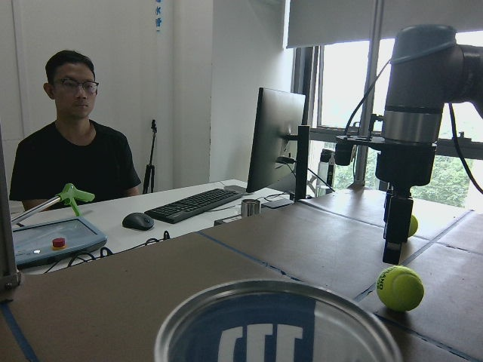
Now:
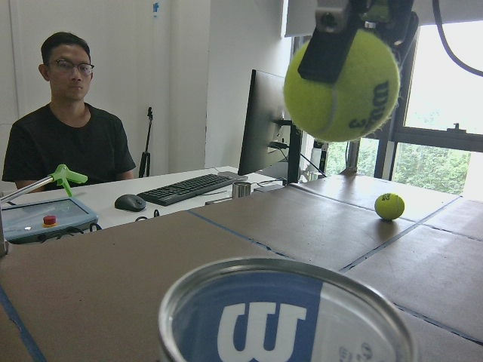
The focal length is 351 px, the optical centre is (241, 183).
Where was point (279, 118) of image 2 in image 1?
[286, 133]
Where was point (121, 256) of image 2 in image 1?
[135, 284]
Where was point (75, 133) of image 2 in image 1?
[81, 151]
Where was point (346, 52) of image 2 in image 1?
moved
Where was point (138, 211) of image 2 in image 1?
[146, 230]
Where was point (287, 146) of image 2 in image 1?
[294, 161]
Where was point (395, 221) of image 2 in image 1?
[409, 239]
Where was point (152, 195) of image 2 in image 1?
[160, 213]
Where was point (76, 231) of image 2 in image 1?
[85, 252]
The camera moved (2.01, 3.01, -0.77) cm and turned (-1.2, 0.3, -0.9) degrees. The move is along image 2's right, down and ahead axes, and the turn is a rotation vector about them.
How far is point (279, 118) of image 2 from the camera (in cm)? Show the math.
Match in image 1: (286, 133)
Lens distortion: small
Corrected for the turn = (286, 133) rotated by (1.2, -0.3, 0.9) degrees = (285, 126)
Disparity in y = 126 - 118 = 8 px, too small to triangulate
Depth by eye: about 125.6 cm
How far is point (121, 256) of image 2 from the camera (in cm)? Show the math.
Match in image 1: (135, 284)
Lens distortion: small
Corrected for the turn = (135, 284) rotated by (1.2, -0.3, 0.9) degrees = (132, 275)
Disparity in y = 275 - 256 = 19 px
Pixels from centre = 275 - 183 = 92 px
Depth = (focal length * move down - pixels from centre * move ahead) / disparity = (351 * 3.01 - 92 * (-0.77)) / 19 = (1056.51 - (-70.84)) / 19 = 1127.35 / 19 = 59.3 cm
